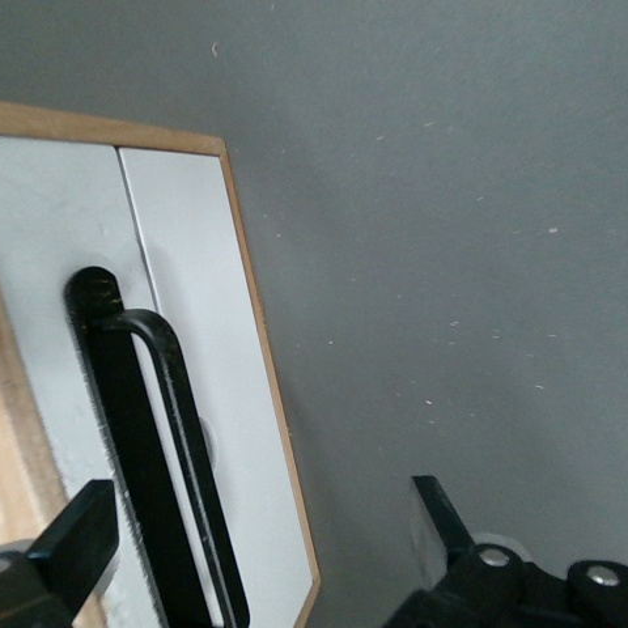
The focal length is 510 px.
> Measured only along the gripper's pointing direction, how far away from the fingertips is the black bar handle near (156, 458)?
2.6 in.
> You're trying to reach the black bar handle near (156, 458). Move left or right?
Left.
